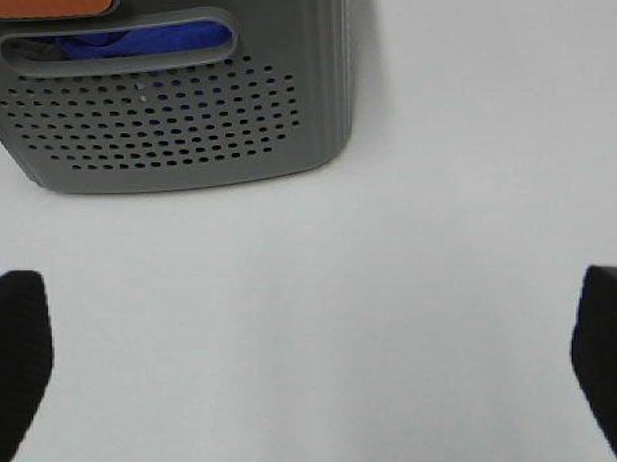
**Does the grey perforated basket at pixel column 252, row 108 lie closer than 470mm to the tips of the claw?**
Yes

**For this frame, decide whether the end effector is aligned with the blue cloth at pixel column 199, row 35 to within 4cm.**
No

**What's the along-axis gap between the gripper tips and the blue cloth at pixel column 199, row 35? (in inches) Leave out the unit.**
9.5

